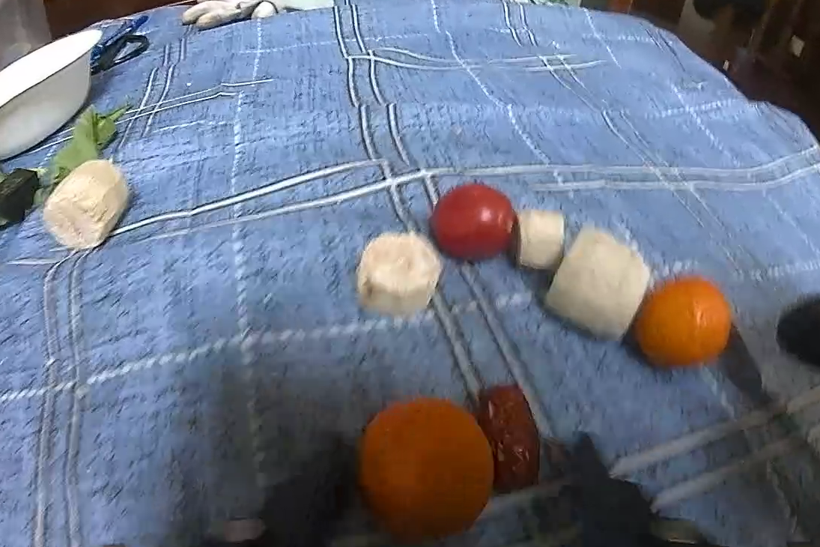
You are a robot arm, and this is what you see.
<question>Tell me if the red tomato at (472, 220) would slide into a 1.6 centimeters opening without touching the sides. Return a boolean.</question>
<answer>false</answer>
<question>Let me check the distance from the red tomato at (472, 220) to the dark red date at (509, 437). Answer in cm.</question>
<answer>7.7 centimeters</answer>
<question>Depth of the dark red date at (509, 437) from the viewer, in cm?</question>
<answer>11.2 centimeters</answer>
